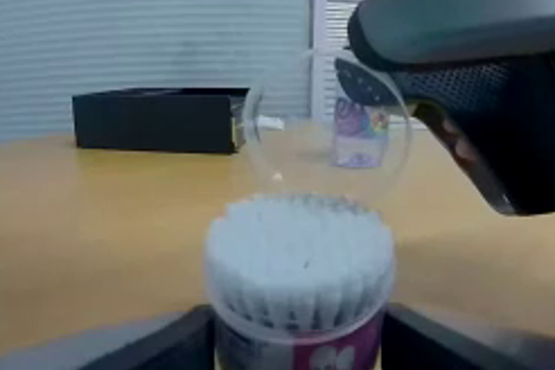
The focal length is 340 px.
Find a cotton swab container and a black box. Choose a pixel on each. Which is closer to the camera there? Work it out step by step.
Cotton swab container: at (296, 258), depth ≈ 7.9 cm
Black box: at (122, 118), depth ≈ 47.0 cm
Comparison: 7.9 < 47.0
Closer to the camera: cotton swab container
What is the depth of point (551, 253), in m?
0.213
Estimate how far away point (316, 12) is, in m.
0.839
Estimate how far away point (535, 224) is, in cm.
26.2
